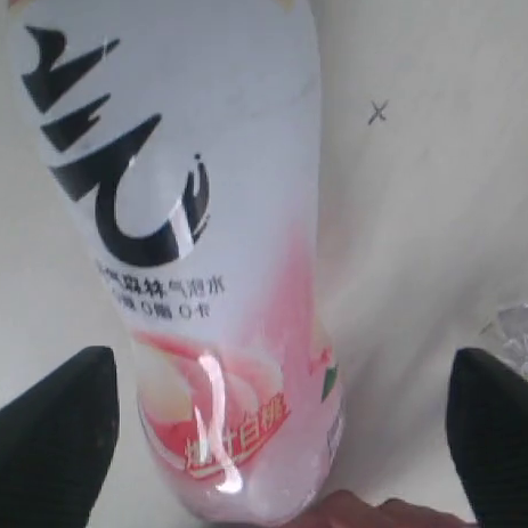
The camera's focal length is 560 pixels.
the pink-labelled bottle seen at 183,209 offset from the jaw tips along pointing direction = 0.8 centimeters
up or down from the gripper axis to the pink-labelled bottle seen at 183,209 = Up
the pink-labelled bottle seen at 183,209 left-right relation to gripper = Left
